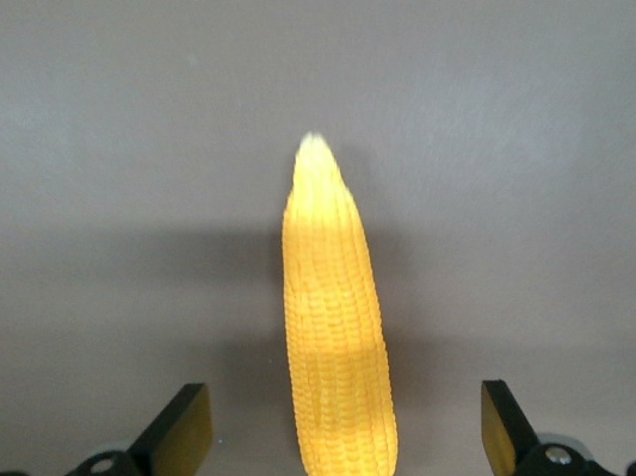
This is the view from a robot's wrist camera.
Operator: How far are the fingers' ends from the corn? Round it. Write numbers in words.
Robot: five centimetres
